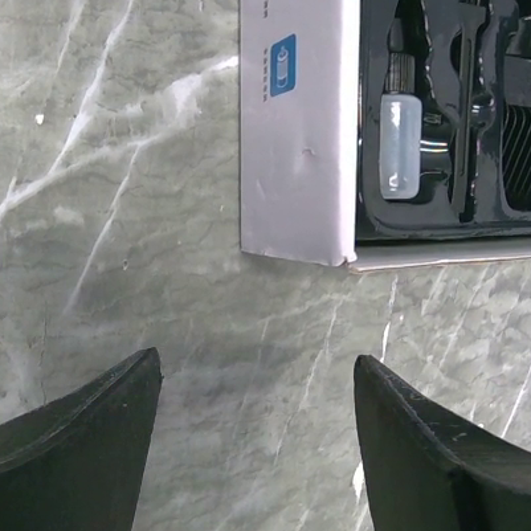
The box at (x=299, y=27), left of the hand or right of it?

Right, no doubt.

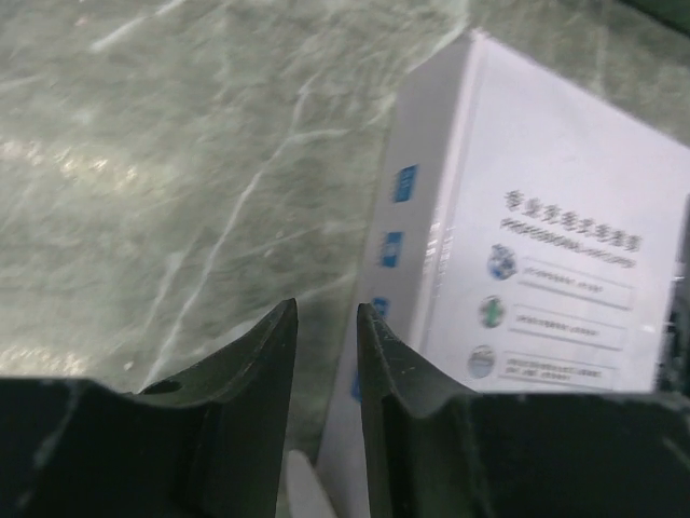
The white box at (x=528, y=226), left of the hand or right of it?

Right, no doubt.

